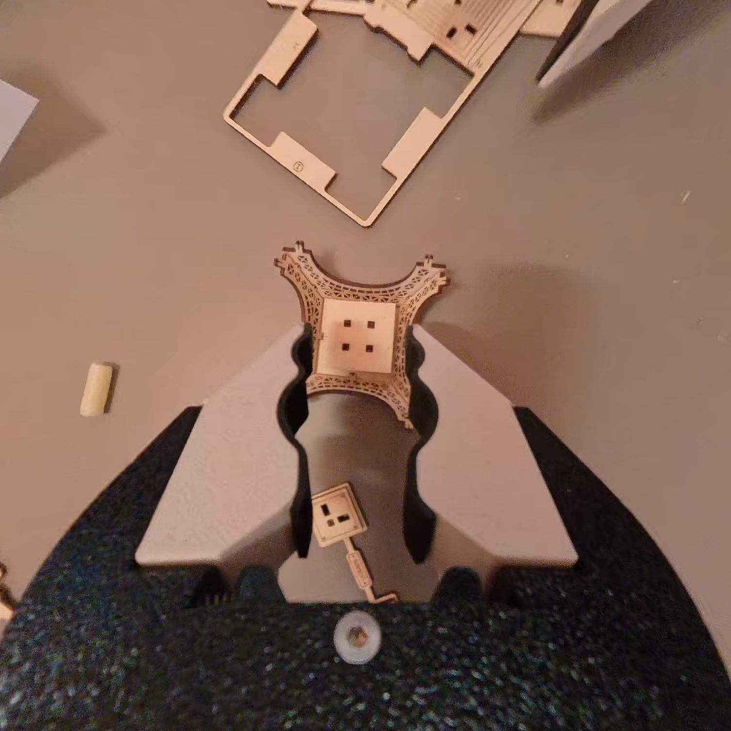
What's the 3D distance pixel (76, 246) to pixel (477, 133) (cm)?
Approx. 20.7 cm
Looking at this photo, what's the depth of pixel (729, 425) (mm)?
Approx. 184 mm
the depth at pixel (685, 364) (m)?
Approx. 0.185 m
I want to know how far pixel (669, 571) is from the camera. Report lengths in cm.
Approx. 6.2 cm
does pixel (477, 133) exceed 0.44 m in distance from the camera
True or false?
False
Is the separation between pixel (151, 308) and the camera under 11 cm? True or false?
False
